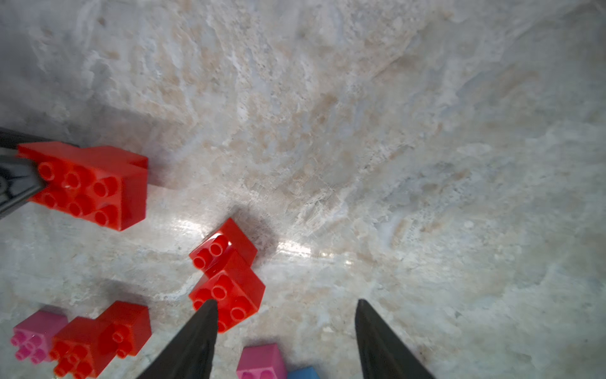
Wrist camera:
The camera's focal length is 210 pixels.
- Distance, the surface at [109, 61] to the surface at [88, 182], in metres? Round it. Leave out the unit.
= 0.08
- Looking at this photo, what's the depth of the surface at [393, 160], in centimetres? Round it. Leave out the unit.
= 13
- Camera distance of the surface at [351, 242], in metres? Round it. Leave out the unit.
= 0.15
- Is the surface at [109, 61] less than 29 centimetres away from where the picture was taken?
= yes
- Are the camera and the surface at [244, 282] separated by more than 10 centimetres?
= yes
